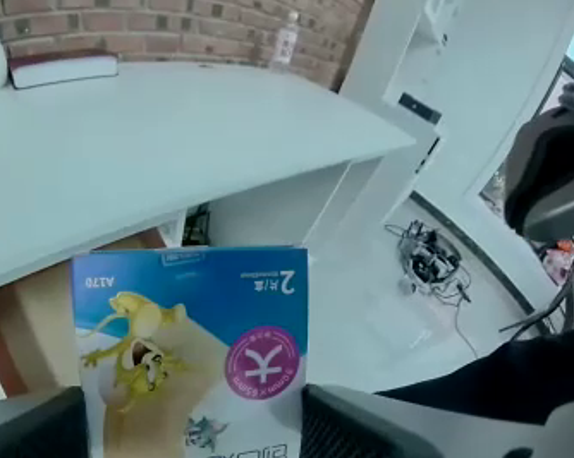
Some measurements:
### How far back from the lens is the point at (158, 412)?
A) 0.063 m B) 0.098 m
A)

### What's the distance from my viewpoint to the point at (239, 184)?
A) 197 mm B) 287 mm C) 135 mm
B)

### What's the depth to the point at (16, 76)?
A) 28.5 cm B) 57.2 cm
A)

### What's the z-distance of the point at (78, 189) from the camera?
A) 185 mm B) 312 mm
A)

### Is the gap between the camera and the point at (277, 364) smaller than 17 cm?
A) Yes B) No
A)

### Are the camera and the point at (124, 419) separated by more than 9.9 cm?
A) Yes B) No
B)

